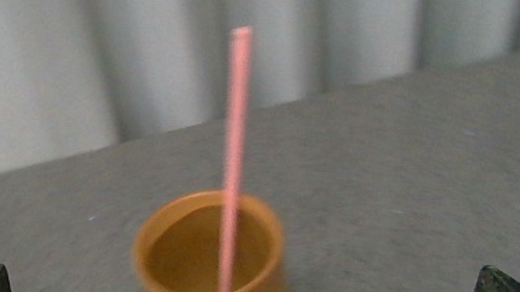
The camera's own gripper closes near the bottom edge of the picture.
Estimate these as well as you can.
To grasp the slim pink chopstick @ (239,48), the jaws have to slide right.
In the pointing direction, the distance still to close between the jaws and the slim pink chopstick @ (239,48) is 17.2 cm.
